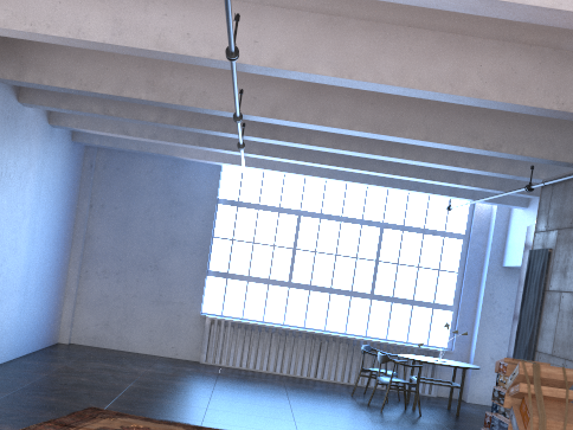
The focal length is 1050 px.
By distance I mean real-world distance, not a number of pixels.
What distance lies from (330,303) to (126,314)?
374 centimetres

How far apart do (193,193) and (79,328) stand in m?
3.20

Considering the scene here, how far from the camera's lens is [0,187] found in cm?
1313

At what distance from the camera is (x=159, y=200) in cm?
1905

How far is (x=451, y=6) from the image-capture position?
6.34 meters

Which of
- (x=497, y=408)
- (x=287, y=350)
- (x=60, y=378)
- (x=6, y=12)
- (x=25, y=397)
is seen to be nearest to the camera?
(x=6, y=12)

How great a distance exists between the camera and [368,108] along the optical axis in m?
11.8

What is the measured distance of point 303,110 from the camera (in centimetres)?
1178

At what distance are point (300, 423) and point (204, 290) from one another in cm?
663

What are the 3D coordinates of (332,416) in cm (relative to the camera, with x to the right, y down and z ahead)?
(61, 269, 1386)

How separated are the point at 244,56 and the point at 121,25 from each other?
106 cm

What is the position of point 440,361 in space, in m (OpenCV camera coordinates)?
(2.43, 2.31, 16.43)

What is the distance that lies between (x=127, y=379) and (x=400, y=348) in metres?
6.21

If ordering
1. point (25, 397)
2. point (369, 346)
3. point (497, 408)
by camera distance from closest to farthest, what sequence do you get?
point (497, 408)
point (25, 397)
point (369, 346)

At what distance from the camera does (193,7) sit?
29.3ft

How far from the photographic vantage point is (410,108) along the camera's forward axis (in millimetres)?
11817

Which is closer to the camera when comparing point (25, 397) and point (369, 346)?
point (25, 397)

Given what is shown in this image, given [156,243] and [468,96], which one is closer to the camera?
[468,96]

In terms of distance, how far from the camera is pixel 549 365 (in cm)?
1044

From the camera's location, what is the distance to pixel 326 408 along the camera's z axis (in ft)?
48.2

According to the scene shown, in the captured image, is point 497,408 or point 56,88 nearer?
point 497,408

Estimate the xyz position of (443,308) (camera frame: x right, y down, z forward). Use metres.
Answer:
(2.87, 1.72, 19.21)

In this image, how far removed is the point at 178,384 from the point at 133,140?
4563 millimetres
